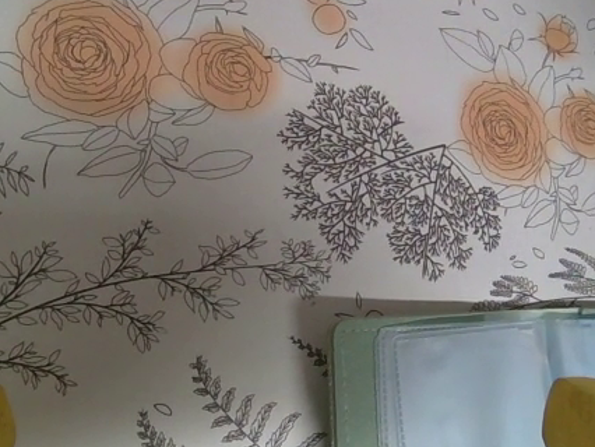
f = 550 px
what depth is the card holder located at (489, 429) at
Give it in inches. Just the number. 7.0
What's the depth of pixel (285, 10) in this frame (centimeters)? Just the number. 17.9
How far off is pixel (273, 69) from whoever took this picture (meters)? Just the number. 0.174
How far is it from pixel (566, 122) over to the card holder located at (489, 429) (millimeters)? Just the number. 122
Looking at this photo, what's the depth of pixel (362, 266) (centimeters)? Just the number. 17.3
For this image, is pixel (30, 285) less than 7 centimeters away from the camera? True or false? false
